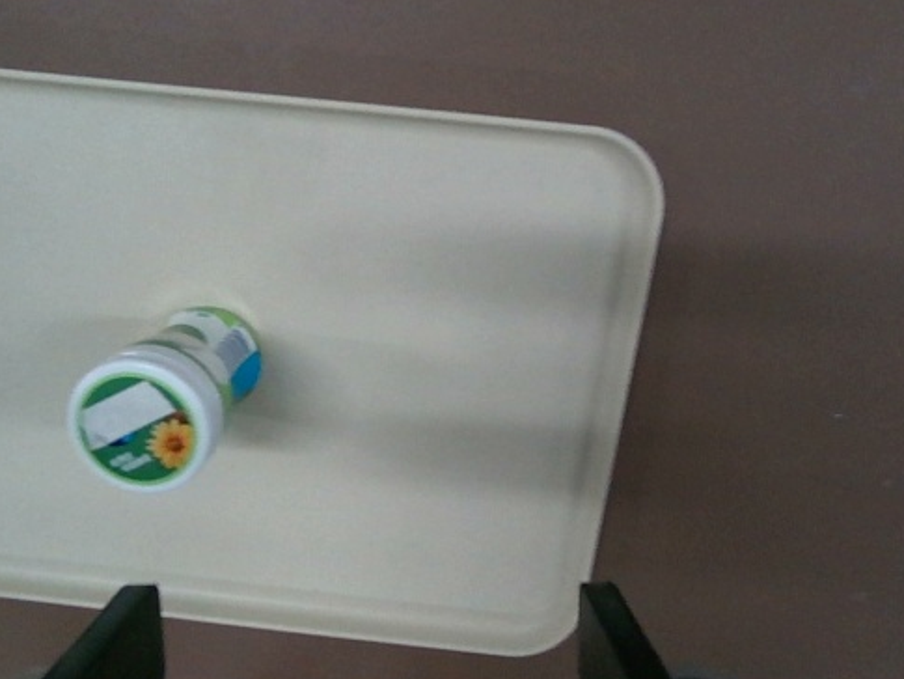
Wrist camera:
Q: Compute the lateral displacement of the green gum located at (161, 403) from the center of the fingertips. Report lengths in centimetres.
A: left 8 centimetres
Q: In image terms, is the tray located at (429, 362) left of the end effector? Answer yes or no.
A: no
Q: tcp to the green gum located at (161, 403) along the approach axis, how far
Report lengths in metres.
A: 0.10 metres
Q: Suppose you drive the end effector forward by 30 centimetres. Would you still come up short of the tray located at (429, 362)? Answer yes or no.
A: no
